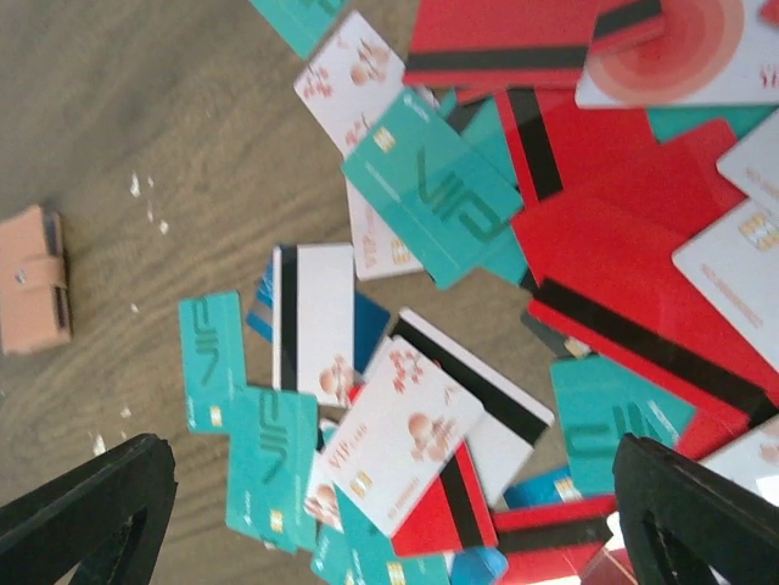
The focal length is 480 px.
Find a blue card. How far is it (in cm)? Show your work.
Position in the image: (442, 198)
Edge pixels: (388, 225), (476, 151)
Apparent span = sqrt((476 - 388)**2 + (225 - 151)**2) = 115 px
Physical span ~ 5.5 cm
Distance from the camera = focal length * physical span / apparent span = 480 * 5.5 / 115 = 23.0 cm
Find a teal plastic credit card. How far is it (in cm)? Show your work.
Position in the image: (274, 432)
Edge pixels: (271, 542), (273, 390)
Apparent span = sqrt((273 - 271)**2 + (542 - 390)**2) = 152 px
Physical span ~ 8.9 cm
Distance from the camera = focal length * physical span / apparent span = 480 * 8.9 / 152 = 28.1 cm
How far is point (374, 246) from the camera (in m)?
0.244
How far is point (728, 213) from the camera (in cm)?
17.2
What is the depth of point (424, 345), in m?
0.230
